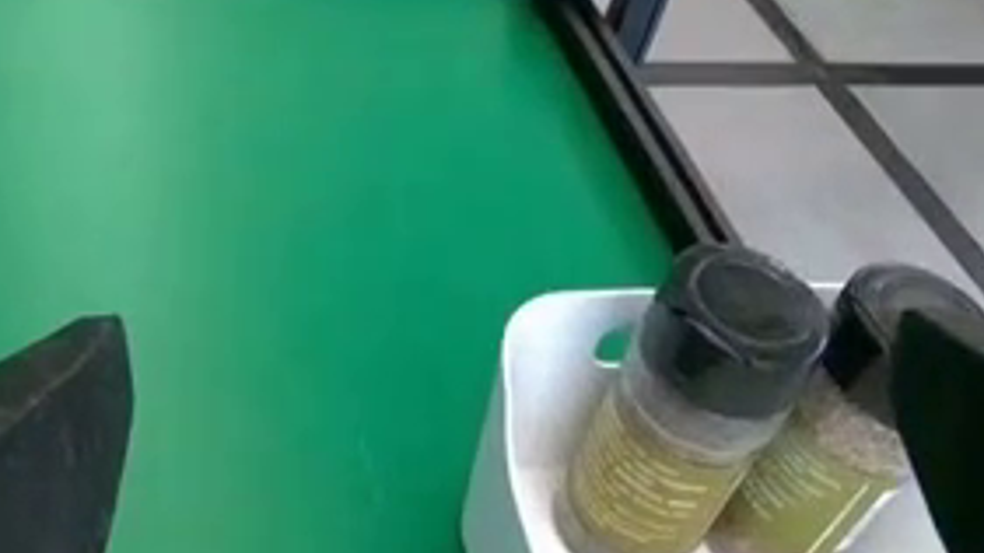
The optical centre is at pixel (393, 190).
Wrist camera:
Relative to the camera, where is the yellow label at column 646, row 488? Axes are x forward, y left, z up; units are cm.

31.7, -7.3, -8.7

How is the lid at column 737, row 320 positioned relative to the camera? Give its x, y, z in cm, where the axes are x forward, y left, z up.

28.7, -8.9, -3.6

